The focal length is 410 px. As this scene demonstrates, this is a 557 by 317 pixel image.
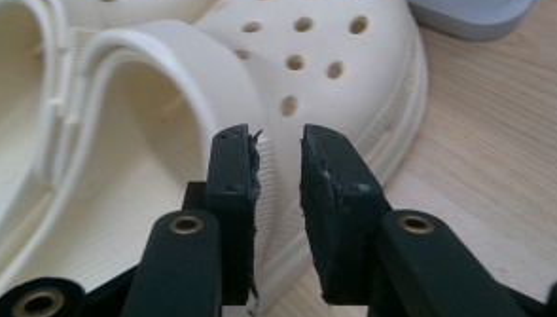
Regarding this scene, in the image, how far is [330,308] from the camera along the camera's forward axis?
0.182 metres

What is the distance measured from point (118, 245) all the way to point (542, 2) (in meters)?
0.246

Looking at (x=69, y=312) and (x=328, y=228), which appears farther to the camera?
(x=328, y=228)

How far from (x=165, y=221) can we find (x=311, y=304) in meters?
0.128

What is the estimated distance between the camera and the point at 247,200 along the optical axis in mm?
77

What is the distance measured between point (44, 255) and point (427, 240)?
0.161m

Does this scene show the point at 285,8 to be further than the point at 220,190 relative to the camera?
Yes

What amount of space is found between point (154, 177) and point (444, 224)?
0.139 metres

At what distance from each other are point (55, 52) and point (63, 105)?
22 millimetres

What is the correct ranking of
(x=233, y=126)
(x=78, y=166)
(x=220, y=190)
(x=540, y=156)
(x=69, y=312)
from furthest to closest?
1. (x=540, y=156)
2. (x=78, y=166)
3. (x=233, y=126)
4. (x=220, y=190)
5. (x=69, y=312)

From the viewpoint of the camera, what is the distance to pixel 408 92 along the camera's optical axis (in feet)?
0.597

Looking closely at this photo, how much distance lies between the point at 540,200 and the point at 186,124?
0.157 metres

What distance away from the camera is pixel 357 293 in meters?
0.082

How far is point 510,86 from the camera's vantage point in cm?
20.9

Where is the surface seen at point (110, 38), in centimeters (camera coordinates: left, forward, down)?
(5.4, 12.6, -3.8)

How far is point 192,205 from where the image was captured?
8.1cm

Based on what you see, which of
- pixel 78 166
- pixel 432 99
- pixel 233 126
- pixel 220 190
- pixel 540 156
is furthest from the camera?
pixel 432 99

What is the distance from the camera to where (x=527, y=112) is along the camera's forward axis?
0.201 metres

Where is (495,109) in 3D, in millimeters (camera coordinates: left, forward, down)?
(-103, 205, -24)

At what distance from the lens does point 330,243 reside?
0.263ft

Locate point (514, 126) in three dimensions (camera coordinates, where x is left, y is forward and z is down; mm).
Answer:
(-109, 200, -15)

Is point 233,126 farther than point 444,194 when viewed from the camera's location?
No

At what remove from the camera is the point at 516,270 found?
0.576 feet
